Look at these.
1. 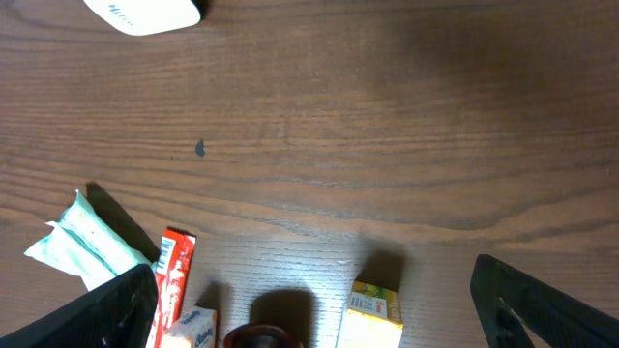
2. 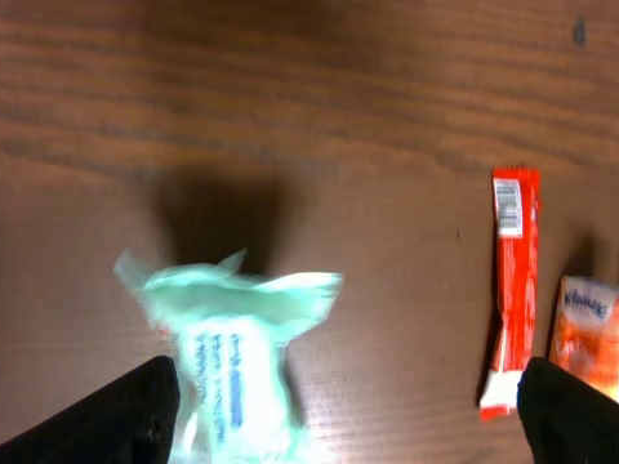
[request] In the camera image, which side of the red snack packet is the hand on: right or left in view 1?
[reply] Right
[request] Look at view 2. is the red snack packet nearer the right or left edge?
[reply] Right
